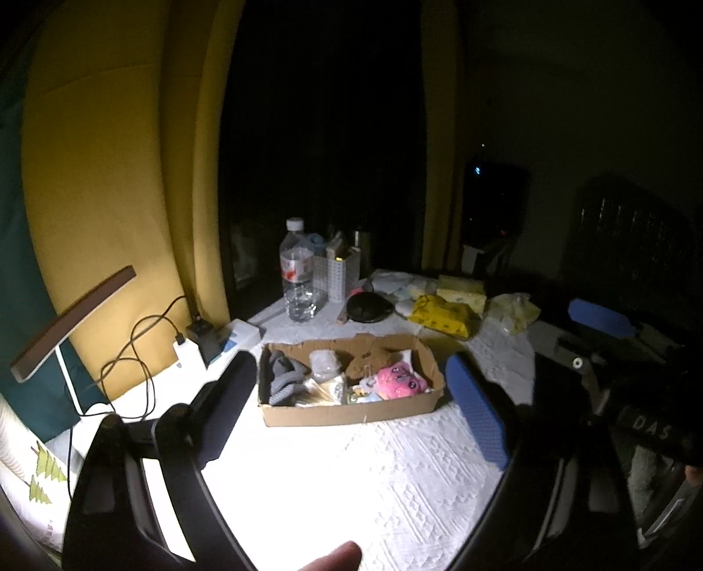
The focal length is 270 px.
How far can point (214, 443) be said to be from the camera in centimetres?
7.1

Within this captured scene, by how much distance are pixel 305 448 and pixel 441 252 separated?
0.899 meters

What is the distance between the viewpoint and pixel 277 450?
0.309 metres

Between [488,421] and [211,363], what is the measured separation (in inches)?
17.87

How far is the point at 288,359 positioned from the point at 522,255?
207.9 cm

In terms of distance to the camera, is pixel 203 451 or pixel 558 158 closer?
pixel 203 451

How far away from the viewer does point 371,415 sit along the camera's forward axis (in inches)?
13.63

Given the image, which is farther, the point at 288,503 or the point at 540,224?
the point at 540,224

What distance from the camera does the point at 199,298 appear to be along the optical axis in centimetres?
41.6

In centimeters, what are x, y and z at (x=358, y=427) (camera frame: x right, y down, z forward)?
(1.3, 21.0, 35.6)

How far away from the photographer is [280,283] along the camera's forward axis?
74.1cm

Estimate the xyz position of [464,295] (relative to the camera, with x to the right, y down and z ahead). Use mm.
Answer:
(266, 27, 585)

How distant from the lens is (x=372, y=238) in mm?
740

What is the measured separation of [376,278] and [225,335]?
41.2 cm

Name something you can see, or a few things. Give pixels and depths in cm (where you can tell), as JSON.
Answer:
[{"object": "white perforated holder", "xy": [341, 277], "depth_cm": 63.1}, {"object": "pink plush", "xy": [398, 378], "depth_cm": 37.6}, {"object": "shallow cardboard box", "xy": [352, 415], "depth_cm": 33.8}, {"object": "water bottle", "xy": [298, 277]}, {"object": "desk lamp", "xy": [66, 325]}, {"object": "yellow wipes pack", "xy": [444, 314], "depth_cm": 53.9}]

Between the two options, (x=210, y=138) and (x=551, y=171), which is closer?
(x=210, y=138)

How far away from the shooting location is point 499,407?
0.247ft

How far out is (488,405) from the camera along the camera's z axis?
7.7 cm
